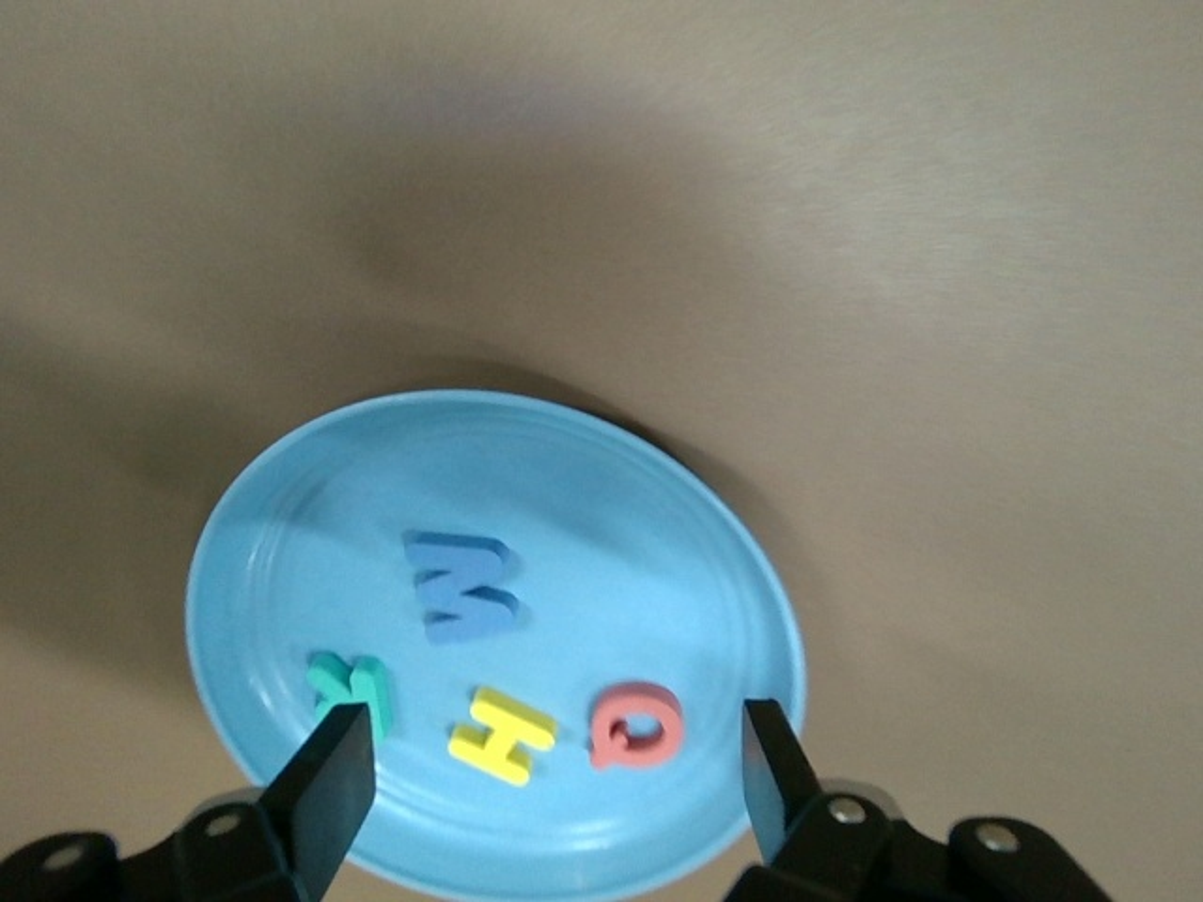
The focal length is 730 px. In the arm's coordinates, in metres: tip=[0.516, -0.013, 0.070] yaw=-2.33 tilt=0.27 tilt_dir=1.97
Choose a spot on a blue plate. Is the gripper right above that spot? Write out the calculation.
Blue plate: pixel (566, 489)
Going straight down, the gripper lands at: (593, 562)
Offset right in the image ≈ -0.007 m
Offset up in the image ≈ 0.025 m
Image right, in the arm's axes = (cos(yaw), sin(yaw)) = (cos(-2.33), sin(-2.33)) = (-0.688, -0.725)
Image up, in the arm's axes = (-sin(yaw), cos(yaw)) = (0.725, -0.688)
Move = offset right × image right + offset up × image up = -0.007 × (-0.688, -0.725) + 0.025 × (0.725, -0.688) = (0.023, -0.012) m
New position = tip + move = (0.516, -0.013) + (0.023, -0.012) = (0.539, -0.025) m
Distance to move = √(0.023² + (-0.012)²) = 0.026 m
Lined up (within 0.02 m)? 0.026 ≥ 0.02, so no
